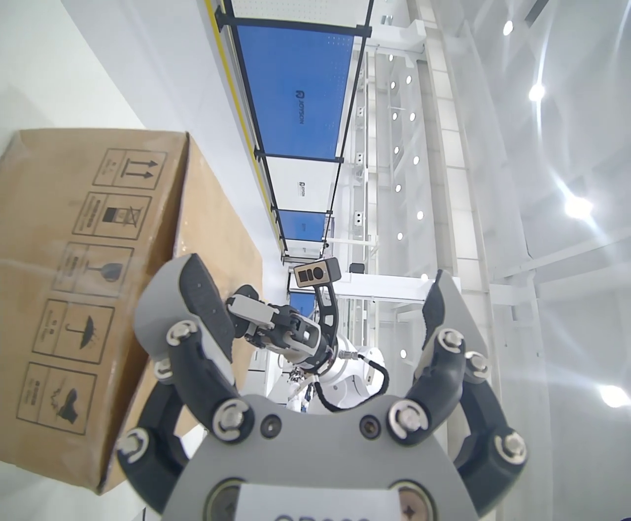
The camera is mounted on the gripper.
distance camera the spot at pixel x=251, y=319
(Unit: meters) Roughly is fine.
approx. 0.25 meters
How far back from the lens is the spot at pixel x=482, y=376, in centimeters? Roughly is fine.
approx. 7 centimeters
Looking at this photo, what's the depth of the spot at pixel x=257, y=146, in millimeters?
approx. 2997 millimeters
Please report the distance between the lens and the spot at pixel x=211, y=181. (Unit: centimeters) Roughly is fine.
approx. 22 centimeters
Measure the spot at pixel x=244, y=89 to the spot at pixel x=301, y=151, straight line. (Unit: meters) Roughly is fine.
approx. 0.95 meters
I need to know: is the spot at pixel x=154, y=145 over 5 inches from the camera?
yes
